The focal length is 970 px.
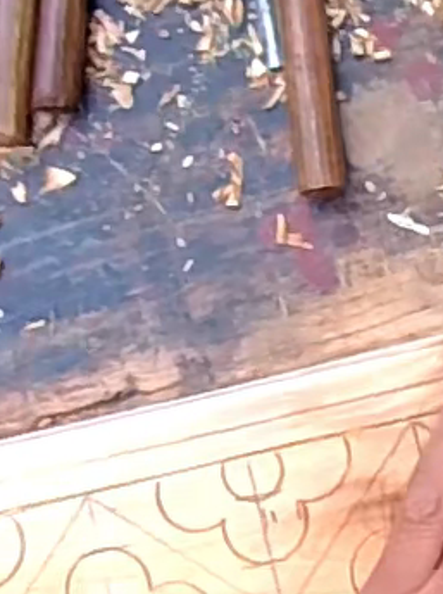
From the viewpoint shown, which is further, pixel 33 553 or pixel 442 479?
pixel 33 553

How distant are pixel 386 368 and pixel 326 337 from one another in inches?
1.35

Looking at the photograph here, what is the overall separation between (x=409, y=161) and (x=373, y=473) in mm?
115

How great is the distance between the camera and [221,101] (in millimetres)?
366

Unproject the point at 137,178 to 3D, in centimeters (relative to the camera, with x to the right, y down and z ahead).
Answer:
(-3.2, -4.5, 37.0)

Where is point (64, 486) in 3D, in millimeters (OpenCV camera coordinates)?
(-53, 64, 345)

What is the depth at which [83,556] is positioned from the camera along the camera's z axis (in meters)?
0.345

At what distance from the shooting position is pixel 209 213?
1.207ft

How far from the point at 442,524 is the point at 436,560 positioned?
0.033 feet

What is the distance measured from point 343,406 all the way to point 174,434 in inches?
2.31

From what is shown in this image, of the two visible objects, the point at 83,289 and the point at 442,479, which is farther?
the point at 83,289

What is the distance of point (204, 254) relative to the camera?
368 mm

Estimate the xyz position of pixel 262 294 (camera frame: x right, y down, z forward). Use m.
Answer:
(0.016, -0.001, 0.366)

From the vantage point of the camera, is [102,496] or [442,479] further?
[102,496]

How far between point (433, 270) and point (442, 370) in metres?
0.044

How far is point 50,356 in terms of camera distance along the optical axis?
37.4cm

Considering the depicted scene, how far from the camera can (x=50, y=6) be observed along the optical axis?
1.171ft

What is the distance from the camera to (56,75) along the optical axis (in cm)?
35.7

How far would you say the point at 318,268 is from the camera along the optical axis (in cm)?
36.3

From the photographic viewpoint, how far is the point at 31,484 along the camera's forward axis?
346 millimetres
